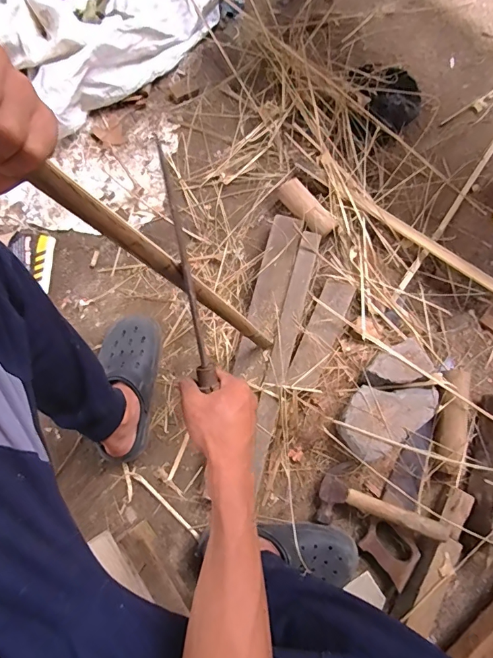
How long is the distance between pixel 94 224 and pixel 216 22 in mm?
883

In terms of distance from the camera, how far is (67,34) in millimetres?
848

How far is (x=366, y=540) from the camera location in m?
0.734

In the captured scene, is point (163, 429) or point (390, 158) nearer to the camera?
point (163, 429)

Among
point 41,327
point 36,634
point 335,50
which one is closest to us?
point 36,634

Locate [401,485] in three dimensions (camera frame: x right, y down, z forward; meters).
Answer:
(0.285, 0.287, 0.752)

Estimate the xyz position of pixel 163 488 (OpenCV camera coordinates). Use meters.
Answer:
(-0.154, 0.297, 0.755)

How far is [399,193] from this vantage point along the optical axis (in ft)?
2.816

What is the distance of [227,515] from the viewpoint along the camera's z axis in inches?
14.46

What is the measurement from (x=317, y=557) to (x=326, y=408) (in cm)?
25.9

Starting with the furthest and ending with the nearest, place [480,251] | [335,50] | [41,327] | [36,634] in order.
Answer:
1. [335,50]
2. [480,251]
3. [41,327]
4. [36,634]

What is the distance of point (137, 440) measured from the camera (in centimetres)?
74.8

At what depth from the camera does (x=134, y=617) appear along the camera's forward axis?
1.254 feet

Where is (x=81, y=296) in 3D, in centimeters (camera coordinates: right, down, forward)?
(-35.5, -7.0, 88.2)

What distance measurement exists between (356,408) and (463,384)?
201mm

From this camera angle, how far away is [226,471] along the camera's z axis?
0.390 meters

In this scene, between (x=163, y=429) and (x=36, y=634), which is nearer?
(x=36, y=634)

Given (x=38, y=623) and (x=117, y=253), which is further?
(x=117, y=253)

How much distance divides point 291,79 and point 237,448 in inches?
32.80

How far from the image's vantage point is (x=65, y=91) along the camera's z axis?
0.828 meters

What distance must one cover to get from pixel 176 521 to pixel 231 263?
52.1cm

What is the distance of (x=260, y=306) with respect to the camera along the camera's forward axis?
2.644ft

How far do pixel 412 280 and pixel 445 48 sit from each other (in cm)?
56.4
